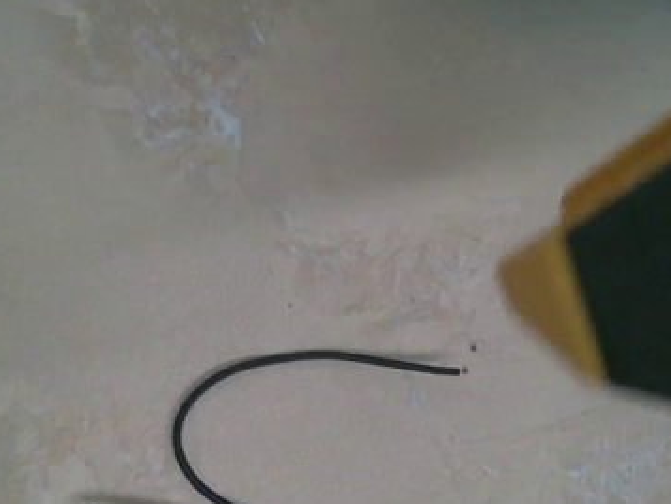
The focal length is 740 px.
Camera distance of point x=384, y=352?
About 11.4 in
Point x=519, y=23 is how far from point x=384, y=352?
About 7.1 in
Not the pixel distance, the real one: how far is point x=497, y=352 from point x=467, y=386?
About 0.8 in
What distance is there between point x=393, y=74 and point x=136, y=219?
About 5.2 in
